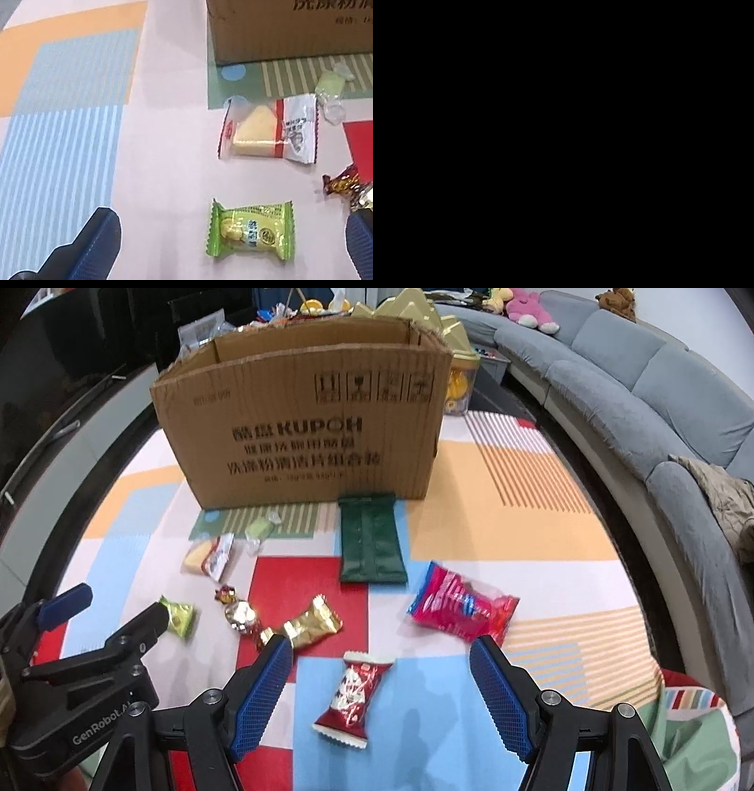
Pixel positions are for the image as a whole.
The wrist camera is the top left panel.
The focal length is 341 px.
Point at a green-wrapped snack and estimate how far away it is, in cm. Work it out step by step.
Pixel: (249, 231)
Endpoints: (209, 227), (293, 232)
Size in pixels = √((293 − 209)² + (232 − 227)²) = 84 px
Real size ≈ 4.3 cm
Distance from the camera = focal length × real size ÷ size in pixels = 341 × 4.3 ÷ 84 = 17.5 cm
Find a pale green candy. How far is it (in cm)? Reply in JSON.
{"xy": [330, 82], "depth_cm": 21.7}
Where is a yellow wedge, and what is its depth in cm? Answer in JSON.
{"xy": [269, 129], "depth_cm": 19.9}
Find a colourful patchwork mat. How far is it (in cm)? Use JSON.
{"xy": [59, 76], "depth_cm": 25.2}
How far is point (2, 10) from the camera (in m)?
1.095
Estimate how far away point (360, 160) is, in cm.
19.6
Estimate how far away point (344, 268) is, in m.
0.159
